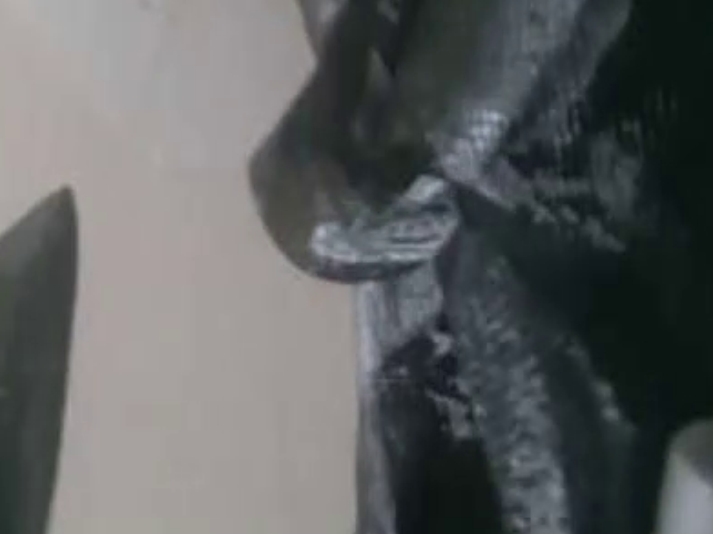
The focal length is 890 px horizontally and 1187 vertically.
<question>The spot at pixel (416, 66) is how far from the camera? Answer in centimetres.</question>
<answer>It's 11.7 centimetres away.</answer>
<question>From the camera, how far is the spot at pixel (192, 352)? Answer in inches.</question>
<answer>Looks like 9.0 inches.</answer>
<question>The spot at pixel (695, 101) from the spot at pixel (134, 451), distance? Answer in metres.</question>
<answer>Roughly 0.177 metres.</answer>
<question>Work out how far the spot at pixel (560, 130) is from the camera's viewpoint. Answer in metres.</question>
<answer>It's roughly 0.114 metres from the lens.</answer>
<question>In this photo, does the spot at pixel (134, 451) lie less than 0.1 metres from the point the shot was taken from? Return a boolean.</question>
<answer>False</answer>
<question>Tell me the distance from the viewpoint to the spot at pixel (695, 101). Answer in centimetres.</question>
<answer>It's 11.0 centimetres away.</answer>
